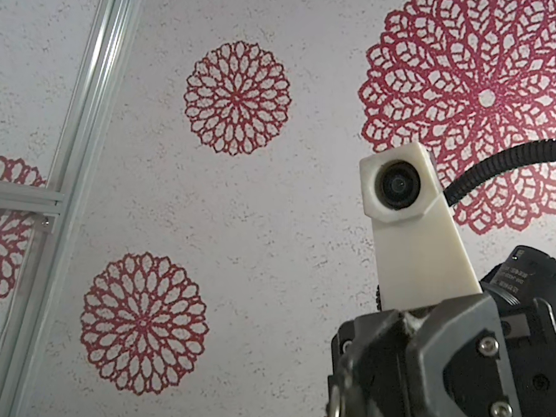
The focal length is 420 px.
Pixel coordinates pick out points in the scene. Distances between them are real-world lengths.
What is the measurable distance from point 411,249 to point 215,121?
1.752ft

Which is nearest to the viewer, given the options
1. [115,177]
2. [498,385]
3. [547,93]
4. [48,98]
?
[498,385]

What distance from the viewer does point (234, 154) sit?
26.49 inches

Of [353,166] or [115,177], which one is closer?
[353,166]

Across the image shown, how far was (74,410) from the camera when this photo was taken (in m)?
0.70

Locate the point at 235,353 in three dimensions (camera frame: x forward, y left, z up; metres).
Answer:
(0.653, 0.063, -0.211)

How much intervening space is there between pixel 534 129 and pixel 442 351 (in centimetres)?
58.4

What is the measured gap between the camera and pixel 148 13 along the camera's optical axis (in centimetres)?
71.6

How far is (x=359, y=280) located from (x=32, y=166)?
49.7 centimetres

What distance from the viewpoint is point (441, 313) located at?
14.8 centimetres

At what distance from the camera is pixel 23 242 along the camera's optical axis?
0.68 m

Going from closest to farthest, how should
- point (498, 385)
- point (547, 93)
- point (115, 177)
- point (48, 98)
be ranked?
point (498, 385) < point (547, 93) < point (48, 98) < point (115, 177)

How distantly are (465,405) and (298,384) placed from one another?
0.52m

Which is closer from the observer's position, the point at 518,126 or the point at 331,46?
the point at 518,126

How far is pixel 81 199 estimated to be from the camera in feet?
2.33

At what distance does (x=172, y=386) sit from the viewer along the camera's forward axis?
2.196ft

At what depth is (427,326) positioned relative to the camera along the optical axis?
0.14m

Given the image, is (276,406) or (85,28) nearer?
(276,406)

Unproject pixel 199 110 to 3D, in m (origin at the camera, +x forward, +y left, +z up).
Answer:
(0.689, 0.118, 0.142)

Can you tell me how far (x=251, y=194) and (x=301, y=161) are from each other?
0.09 metres

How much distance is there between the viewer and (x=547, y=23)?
23.26 inches

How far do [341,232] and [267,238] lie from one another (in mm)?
115

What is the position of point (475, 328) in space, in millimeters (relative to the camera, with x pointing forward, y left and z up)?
(147, -74, -42)
